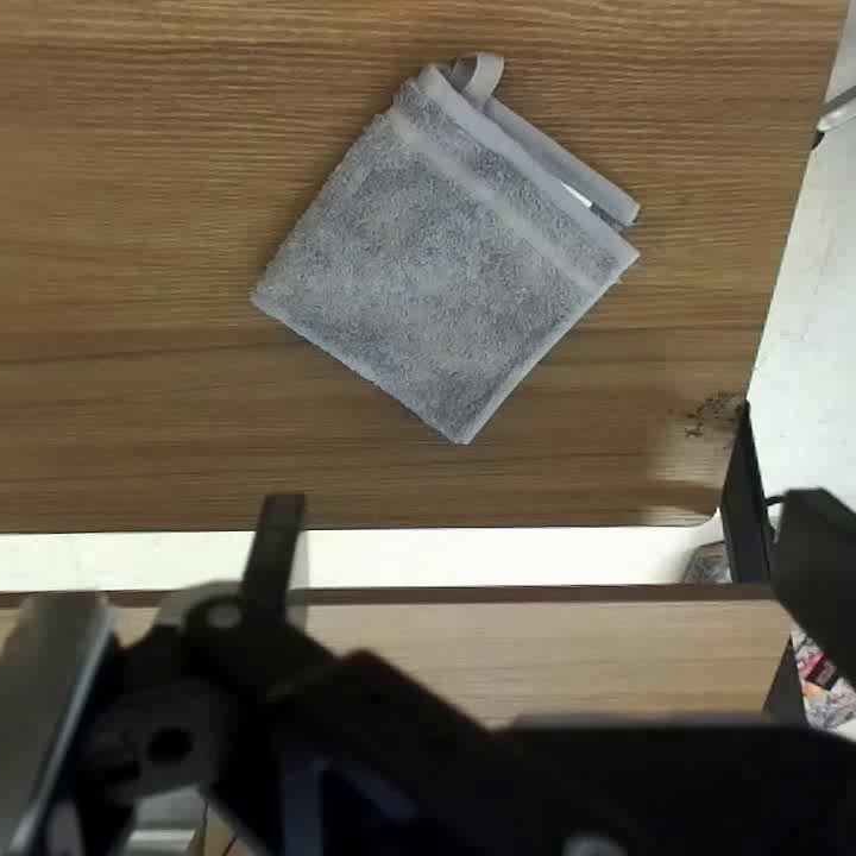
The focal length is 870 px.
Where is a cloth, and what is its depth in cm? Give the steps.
Pixel: (446, 255)
Edge pixels: (347, 368), (549, 139)
Apparent size = √((549 - 347)² + (368 - 139)²) = 305 px
Physical size ≈ 18.5 cm
Depth = focal length · physical size / apparent size = 870 · 18.5 / 305 = 52.8 cm
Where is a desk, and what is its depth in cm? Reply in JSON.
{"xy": [32, 262], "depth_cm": 53.7}
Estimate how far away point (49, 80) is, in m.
0.479
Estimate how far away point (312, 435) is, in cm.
61.2
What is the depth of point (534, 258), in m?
0.527
